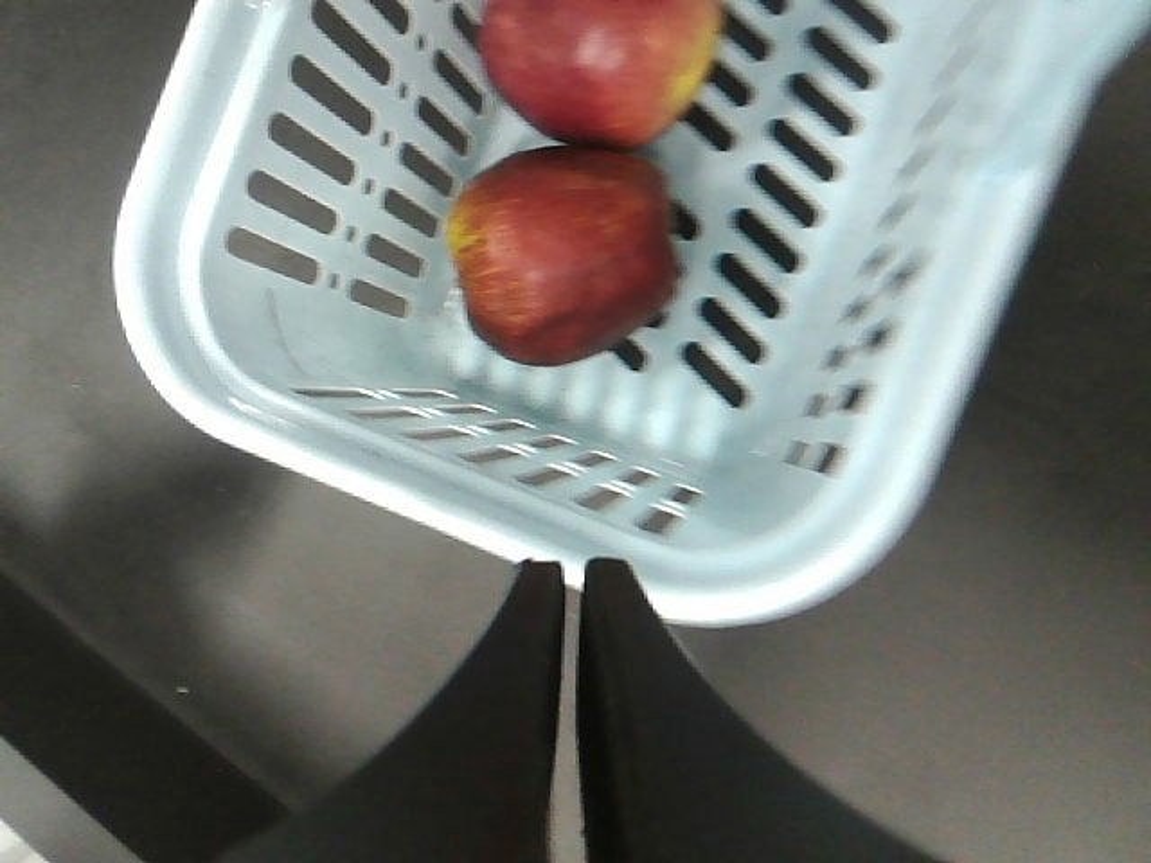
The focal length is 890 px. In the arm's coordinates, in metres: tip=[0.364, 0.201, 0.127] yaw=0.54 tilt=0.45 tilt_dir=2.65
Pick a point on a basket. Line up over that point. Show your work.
Basket: pixel (865, 157)
Going straight down, the gripper lands at: (658, 537)
Offset right in the image ≈ 0.057 m
Offset up in the image ≈ 0.129 m
Image right, in the arm's axes = (cos(yaw), sin(yaw)) = (cos(0.54), sin(0.54)) = (0.858, 0.514)
Image up, in the arm's axes = (-sin(yaw), cos(yaw)) = (-0.514, 0.858)
Move = offset right * image right + offset up * image up = 0.057 * (0.858, 0.514) + 0.129 * (-0.514, 0.858) = (-0.017, 0.140) m
New position = tip + move = (0.364, 0.201) + (-0.017, 0.140) = (0.347, 0.341) m
Length of the move = sqrt((-0.017)^2 + 0.140^2) = 0.141 m
Lined up before the move (within 0.02 m)? 0.141 >= 0.02, so no
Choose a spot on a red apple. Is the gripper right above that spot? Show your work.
Red apple: pixel (605, 72)
Going straight down, the gripper lands at: (658, 537)
Offset right in the image ≈ -0.030 m
Offset up in the image ≈ 0.142 m
Image right, in the arm's axes = (cos(yaw), sin(yaw)) = (cos(0.54), sin(0.54)) = (0.858, 0.514)
Image up, in the arm's axes = (-sin(yaw), cos(yaw)) = (-0.514, 0.858)
Move = offset right * image right + offset up * image up = -0.030 * (0.858, 0.514) + 0.142 * (-0.514, 0.858) = (-0.099, 0.106) m
New position = tip + move = (0.364, 0.201) + (-0.099, 0.106) = (0.265, 0.307) m
Length of the move = sqrt((-0.099)^2 + 0.106^2) = 0.145 m
Lined up (within 0.02 m)? 0.145 >= 0.02, so no
